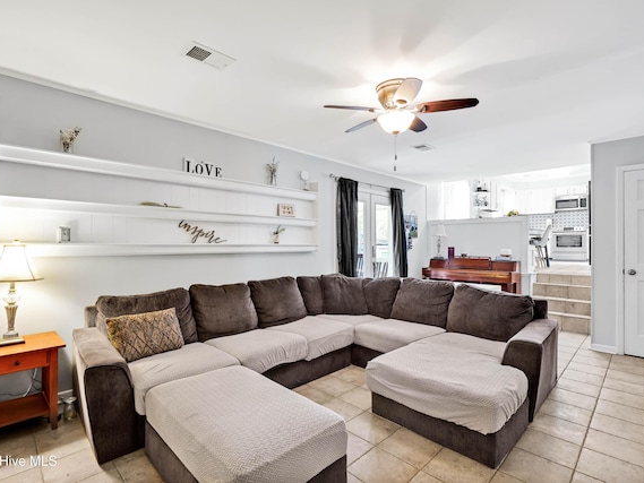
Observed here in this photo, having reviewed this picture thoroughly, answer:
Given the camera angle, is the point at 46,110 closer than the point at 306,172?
Yes

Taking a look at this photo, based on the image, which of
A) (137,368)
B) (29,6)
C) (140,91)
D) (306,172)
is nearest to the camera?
(29,6)

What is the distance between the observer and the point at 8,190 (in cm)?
248

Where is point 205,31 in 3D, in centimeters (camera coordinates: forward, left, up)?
(200, 68, 123)

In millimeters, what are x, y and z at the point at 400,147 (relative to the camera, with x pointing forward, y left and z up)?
(4461, -1008, 1217)

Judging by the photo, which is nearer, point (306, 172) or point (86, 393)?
point (86, 393)

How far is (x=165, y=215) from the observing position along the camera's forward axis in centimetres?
324

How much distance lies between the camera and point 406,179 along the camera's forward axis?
6.54 metres

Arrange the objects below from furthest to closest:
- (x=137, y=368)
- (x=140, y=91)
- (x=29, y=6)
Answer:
(x=140, y=91), (x=137, y=368), (x=29, y=6)

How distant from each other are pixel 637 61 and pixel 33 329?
4749 millimetres

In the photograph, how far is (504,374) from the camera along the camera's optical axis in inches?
89.9

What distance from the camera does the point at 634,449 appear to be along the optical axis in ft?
7.22

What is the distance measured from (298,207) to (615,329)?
4.04m

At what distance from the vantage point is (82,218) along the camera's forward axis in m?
2.83

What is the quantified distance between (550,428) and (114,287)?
141 inches

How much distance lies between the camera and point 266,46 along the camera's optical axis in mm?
2152

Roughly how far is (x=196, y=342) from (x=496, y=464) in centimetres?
237

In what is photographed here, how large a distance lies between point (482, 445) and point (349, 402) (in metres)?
1.08

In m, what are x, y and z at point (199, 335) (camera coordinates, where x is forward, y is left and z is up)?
(3.06, 1.10, -0.84)

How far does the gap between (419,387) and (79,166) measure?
3053mm

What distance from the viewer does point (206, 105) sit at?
308 centimetres

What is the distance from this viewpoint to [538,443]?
226cm
